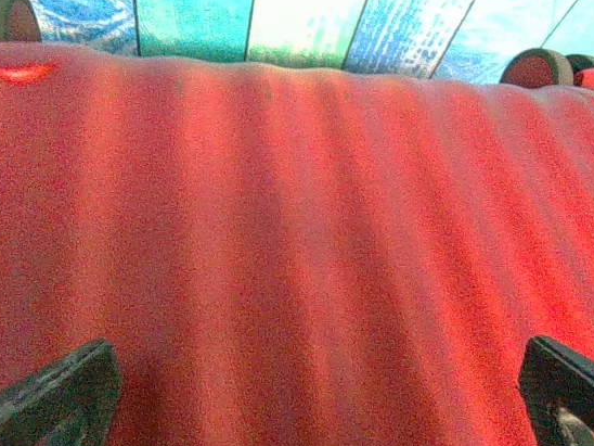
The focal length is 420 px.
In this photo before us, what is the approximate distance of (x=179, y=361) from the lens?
101 mm

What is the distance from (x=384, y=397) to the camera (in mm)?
107

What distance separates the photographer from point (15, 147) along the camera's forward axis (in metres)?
0.120

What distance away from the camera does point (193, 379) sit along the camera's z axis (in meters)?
0.099

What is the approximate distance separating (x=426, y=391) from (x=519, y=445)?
0.028 meters

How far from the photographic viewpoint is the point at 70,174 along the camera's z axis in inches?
4.69

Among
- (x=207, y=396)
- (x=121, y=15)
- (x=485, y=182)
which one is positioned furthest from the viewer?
(x=121, y=15)

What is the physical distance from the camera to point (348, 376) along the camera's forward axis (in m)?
0.108

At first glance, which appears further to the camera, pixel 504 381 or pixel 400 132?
pixel 400 132

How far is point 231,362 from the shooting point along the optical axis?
0.336 feet

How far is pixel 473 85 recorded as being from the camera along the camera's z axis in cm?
18.3

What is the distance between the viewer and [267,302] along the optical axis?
113mm

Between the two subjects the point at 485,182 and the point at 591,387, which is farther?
the point at 485,182

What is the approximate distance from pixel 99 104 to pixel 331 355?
0.335ft

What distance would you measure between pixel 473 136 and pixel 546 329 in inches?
3.00

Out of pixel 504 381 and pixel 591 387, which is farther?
pixel 504 381

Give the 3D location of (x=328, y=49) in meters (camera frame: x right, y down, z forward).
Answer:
(0.031, -0.165, 0.398)

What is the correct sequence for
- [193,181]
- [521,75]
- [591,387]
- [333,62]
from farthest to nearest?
1. [333,62]
2. [521,75]
3. [193,181]
4. [591,387]

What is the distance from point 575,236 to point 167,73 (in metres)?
0.156

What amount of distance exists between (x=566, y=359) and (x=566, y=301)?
0.068 meters

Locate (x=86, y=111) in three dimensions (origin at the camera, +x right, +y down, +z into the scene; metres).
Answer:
(-0.064, -0.034, 0.130)

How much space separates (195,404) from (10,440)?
37 mm

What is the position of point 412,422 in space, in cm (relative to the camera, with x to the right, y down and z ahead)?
(2.9, 5.0, 10.6)
